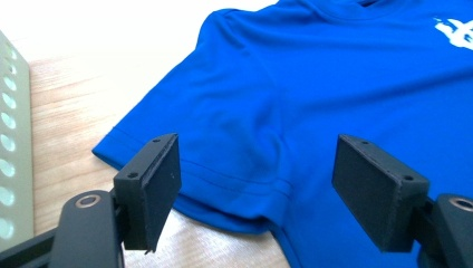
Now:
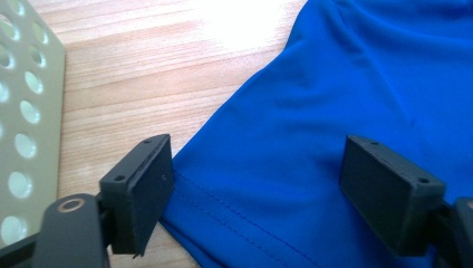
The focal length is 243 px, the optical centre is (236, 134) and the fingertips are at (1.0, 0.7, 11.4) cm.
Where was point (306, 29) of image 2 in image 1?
[208, 37]
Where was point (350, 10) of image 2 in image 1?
[235, 21]
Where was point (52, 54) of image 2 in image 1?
[20, 67]
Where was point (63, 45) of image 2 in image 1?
[26, 62]
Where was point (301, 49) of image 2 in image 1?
[206, 50]
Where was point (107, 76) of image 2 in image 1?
[65, 80]
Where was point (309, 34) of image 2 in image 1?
[210, 39]
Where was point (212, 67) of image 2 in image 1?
[141, 68]
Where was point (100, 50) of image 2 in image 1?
[58, 63]
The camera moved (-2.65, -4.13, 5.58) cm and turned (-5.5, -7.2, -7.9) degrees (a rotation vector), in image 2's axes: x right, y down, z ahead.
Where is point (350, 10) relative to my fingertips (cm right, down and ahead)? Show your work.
Match in image 1: (235, 21)
Lens distortion: small
With the camera's turn undone = (235, 21) rotated by (5.5, 7.2, 7.9) degrees = (285, -7)
Shift in x = 285 - 350 = -65 px
Pixels from centre = 285 - 236 = 49 px
Depth = (focal length * move right - pixels from centre * move ahead) / shift = (243 * (-2.65) - 49 * 5.58) / (-65) = (-643.95 - 273.42) / (-65) = -917.37 / (-65) = 14.1 cm
Right of the camera = (x - centre x) * depth / focal length = (350 - 236) * 14.1 / 243 = 6.6 cm
Down from the camera = (y - centre y) * depth / focal length = (10 - 134) * 14.1 / 243 = -7.2 cm
From the fingertips = (right, down, depth) - fingertips = (6.6, -7.2, 14.1) - (1.0, 0.7, 11.4) = (5.6, -7.9, 2.7) cm
Is that point where the fingertips would close? no
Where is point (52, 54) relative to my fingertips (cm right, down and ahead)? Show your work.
Match in image 1: (20, 67)
Lens distortion: small
With the camera's turn undone = (20, 67) rotated by (5.5, 7.2, 7.9) degrees = (75, 23)
Shift in y = 23 - 54 = -31 px
Pixels from centre = 23 - 134 = -111 px
Depth = (focal length * move down - pixels from centre * move ahead) / shift = (243 * (-4.13) - (-111) * 5.58) / (-31) = (-1003.59 - (-619.38)) / (-31) = -384.21 / (-31) = 12.4 cm
Right of the camera = (x - centre x) * depth / focal length = (52 - 236) * 12.4 / 243 = -9.4 cm
Down from the camera = (y - centre y) * depth / focal length = (54 - 134) * 12.4 / 243 = -4.1 cm
From the fingertips = (right, down, depth) - fingertips = (-9.4, -4.1, 12.4) - (1.0, 0.7, 11.4) = (-10.4, -4.8, 1.0) cm
Is that point where the fingertips would close? no
